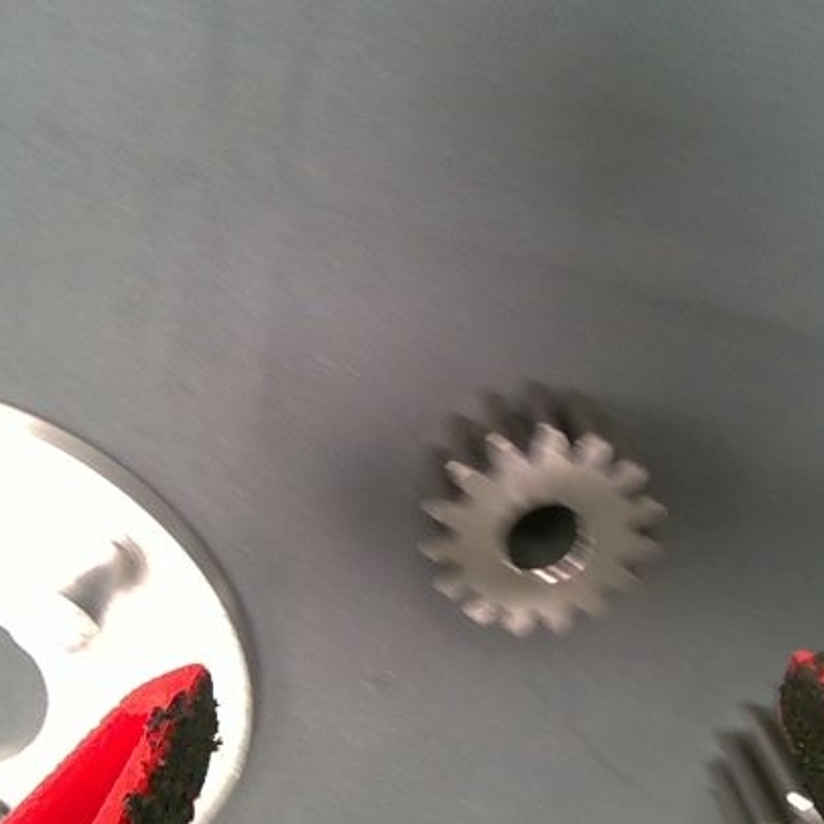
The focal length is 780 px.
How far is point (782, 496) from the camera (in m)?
0.173
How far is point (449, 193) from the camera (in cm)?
14.3
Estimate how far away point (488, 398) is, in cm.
15.9
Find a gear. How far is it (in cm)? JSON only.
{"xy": [542, 516], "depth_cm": 15.0}
